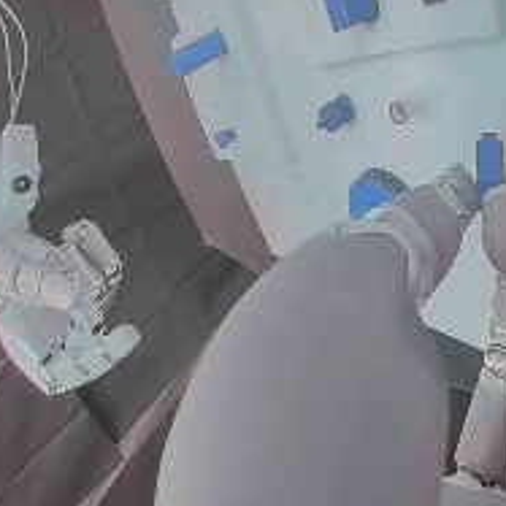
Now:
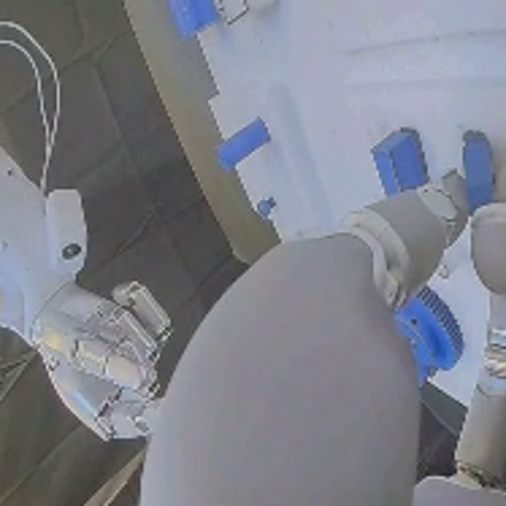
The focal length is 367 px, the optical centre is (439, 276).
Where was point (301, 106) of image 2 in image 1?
[257, 1]
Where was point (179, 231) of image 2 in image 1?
[153, 233]
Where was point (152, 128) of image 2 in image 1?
[124, 126]
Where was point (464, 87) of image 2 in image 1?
out of view
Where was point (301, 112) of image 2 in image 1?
[257, 6]
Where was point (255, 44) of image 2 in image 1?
out of view
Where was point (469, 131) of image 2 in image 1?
out of view
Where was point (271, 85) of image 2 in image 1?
out of view
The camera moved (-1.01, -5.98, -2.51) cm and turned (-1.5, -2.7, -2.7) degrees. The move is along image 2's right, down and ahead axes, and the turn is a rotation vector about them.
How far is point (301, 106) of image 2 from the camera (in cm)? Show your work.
Same point in image 1: (257, 1)
Lens distortion: too large to triangulate
Depth by eye ≈ 21.1 cm
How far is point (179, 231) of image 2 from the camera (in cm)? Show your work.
Same point in image 1: (153, 233)
Lens distortion: too large to triangulate
Depth by eye ≈ 103.2 cm
